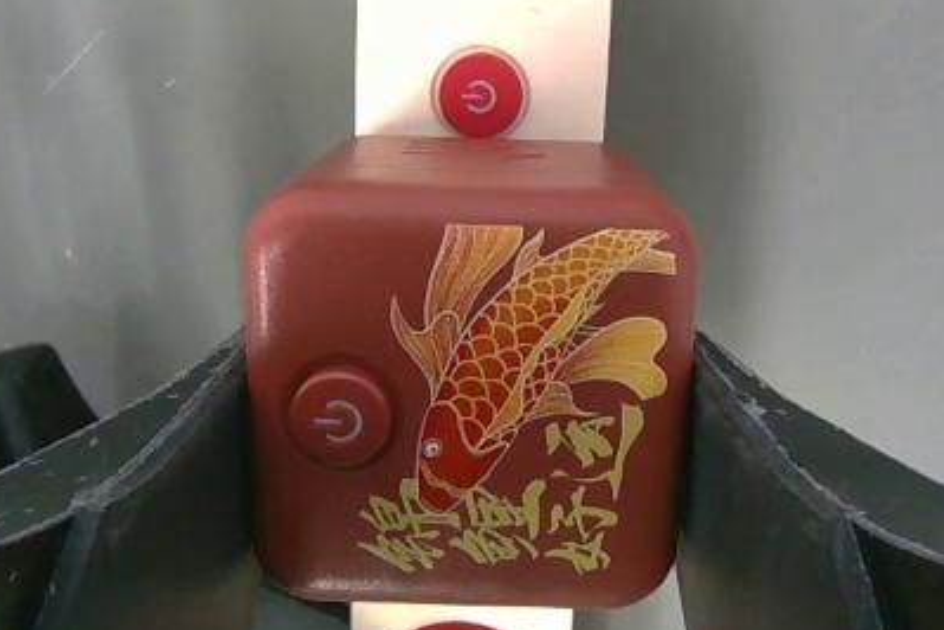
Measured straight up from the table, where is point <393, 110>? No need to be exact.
Its height is 0.04 m.
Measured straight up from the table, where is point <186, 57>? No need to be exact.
Its height is 0.00 m.
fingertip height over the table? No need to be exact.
The tips are 0.06 m up.
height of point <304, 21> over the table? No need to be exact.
It's 0.00 m up.
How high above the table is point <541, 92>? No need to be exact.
Its height is 0.04 m.
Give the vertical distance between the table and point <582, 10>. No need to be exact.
Its height is 0.03 m.
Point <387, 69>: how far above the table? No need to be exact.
Its height is 0.04 m.
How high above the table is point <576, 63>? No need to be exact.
It's 0.03 m up.
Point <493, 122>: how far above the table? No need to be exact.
It's 0.04 m up.
